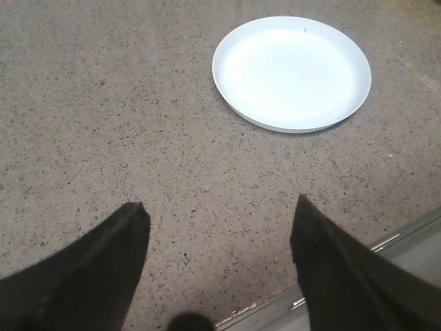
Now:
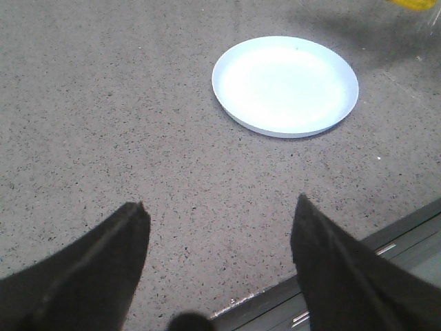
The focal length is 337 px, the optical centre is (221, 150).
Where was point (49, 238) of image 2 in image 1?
[42, 244]
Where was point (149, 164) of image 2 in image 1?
[146, 162]
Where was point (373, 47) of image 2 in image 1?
[387, 28]
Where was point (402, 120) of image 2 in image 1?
[416, 112]
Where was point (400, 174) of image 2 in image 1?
[413, 173]
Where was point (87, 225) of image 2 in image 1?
[80, 229]
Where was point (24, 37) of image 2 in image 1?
[9, 17]
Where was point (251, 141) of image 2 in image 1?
[254, 136]
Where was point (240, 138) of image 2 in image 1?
[242, 133]
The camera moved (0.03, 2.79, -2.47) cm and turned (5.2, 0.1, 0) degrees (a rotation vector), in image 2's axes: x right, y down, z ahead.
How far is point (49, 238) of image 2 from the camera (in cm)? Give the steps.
Match in image 1: (42, 244)
Lens distortion: small
Without the rotation = (42, 244) rotated by (-5.2, -0.1, 0) degrees = (36, 278)
Shift in y = 278 - 238 = 40 px
Pixels from centre = 278 - 150 = 128 px
Depth = (focal length * move down - pixels from centre * move ahead) / shift = (337 * 2.79 - 128 * (-2.47)) / 40 = (940.23 - (-316.16)) / 40 = 1256.39 / 40 = 31.4 cm
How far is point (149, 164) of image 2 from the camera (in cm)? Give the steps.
Match in image 1: (146, 162)
Lens distortion: small
Without the rotation = (146, 162) rotated by (-5.2, -0.1, 0) degrees = (145, 193)
Shift in y = 193 - 164 = 29 px
Pixels from centre = 193 - 150 = 43 px
Depth = (focal length * move down - pixels from centre * move ahead) / shift = (337 * 2.79 - 43 * (-2.47)) / 29 = (940.23 - (-106.21)) / 29 = 1046.44 / 29 = 36.1 cm
